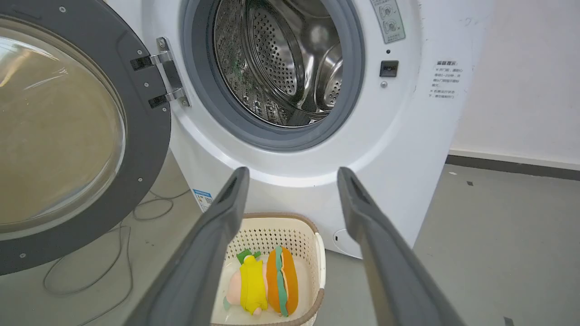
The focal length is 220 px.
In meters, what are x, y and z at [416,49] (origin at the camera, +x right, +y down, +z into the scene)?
(0.161, -0.140, 0.272)

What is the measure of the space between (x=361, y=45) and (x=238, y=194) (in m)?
0.297

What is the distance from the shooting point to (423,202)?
0.383m

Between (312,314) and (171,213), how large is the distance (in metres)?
0.662

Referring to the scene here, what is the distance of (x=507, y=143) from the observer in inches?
28.33

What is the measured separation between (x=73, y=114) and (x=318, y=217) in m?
0.505

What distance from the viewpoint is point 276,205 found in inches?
21.62

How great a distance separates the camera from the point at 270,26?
0.646 m

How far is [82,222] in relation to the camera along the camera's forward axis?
0.392 meters

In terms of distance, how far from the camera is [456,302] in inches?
18.66

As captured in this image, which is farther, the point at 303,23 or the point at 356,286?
the point at 303,23

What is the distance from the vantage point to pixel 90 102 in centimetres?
36.5

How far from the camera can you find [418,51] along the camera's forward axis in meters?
0.270

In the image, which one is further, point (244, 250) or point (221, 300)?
point (244, 250)

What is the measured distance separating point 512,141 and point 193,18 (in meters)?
0.995

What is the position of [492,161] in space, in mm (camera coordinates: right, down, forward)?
(731, 3, 767)

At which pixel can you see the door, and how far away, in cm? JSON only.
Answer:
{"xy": [149, 127], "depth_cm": 44.0}

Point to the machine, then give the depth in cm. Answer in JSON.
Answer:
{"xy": [407, 136], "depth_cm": 32.8}

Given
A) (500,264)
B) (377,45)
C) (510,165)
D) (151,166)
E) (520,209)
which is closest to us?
(377,45)
